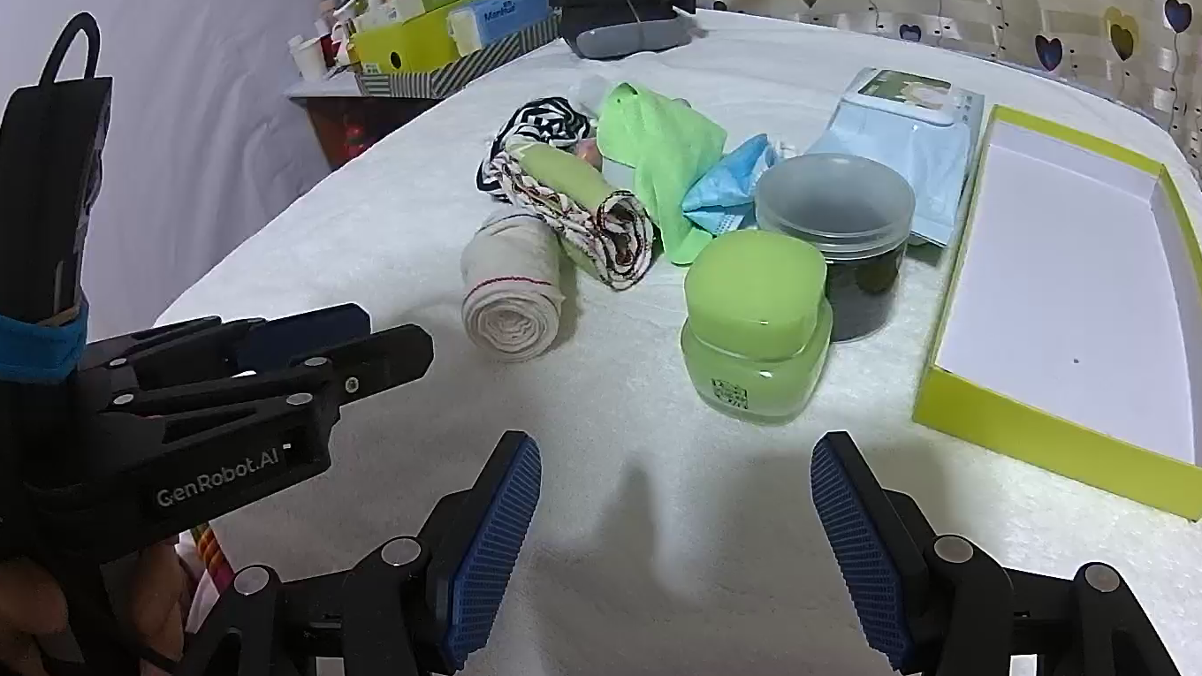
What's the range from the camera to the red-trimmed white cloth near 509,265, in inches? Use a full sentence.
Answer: In this image, the depth of the red-trimmed white cloth near 509,265 is roughly 9 inches.
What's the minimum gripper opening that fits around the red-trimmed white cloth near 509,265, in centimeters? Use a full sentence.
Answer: Edge to edge, the red-trimmed white cloth near 509,265 spans 4 centimeters.
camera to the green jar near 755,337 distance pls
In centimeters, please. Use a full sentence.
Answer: The z-distance from the camera to the green jar near 755,337 is 18 centimeters.
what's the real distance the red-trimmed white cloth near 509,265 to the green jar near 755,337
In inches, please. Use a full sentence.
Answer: The distance of the red-trimmed white cloth near 509,265 from the green jar near 755,337 is about 5 inches.
